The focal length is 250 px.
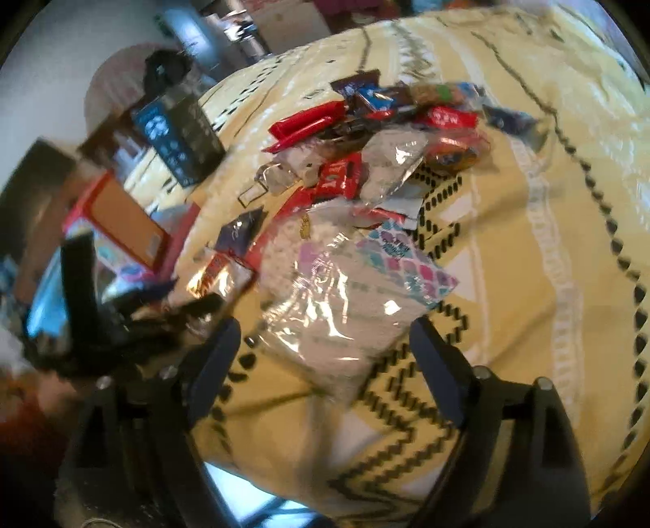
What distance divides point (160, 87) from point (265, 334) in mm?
2292

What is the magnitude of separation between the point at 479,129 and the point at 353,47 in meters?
0.615

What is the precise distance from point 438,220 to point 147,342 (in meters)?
0.244

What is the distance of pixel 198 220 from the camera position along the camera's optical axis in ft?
1.091

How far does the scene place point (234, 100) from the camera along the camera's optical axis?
0.637m

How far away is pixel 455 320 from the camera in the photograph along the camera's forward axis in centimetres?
13.8

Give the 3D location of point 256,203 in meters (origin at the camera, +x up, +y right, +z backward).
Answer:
(0.068, -0.080, -0.297)

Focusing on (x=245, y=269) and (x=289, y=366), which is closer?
(x=289, y=366)

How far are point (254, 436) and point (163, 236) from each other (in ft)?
0.994

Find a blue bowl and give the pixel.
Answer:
(44, 300)

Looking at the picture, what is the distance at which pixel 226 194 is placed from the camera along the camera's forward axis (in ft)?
1.101

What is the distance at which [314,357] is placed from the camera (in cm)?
15.5

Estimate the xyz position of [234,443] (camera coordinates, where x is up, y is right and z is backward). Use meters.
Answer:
(-0.139, -0.065, -0.140)

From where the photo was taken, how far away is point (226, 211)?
312 millimetres

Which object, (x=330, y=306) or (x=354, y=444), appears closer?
(x=354, y=444)

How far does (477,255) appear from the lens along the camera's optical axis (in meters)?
0.156

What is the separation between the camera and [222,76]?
72.30 inches

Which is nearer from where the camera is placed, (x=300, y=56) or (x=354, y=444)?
(x=354, y=444)
